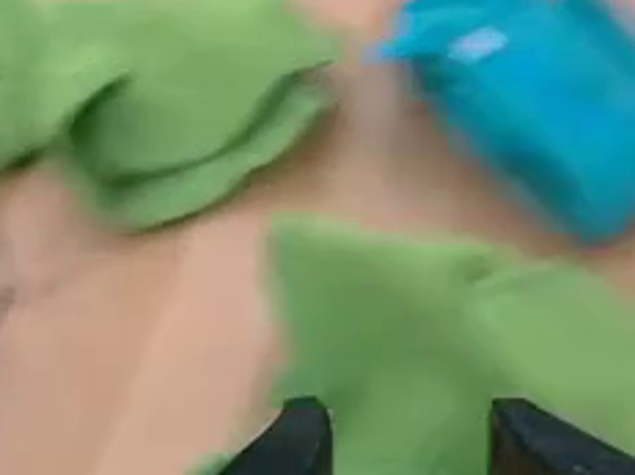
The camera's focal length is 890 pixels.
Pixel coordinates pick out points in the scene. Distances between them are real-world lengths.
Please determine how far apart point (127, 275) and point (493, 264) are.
About 17.5 centimetres.
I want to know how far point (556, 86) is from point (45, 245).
About 22.7 centimetres.
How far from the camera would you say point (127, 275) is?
About 37.6 centimetres.
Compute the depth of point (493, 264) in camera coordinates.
About 26.0 centimetres.
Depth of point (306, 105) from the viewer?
About 39.9 centimetres.
